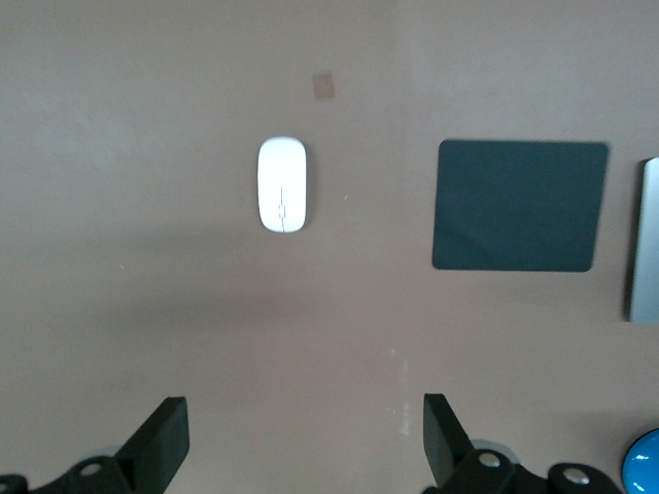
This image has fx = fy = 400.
How wide should I open the fingers to get around the mouse @ (283,185)? 6.0 cm
How much length does the mouse @ (283,185) have? 11.4 cm
please estimate depth for the mouse @ (283,185) 48.1 cm
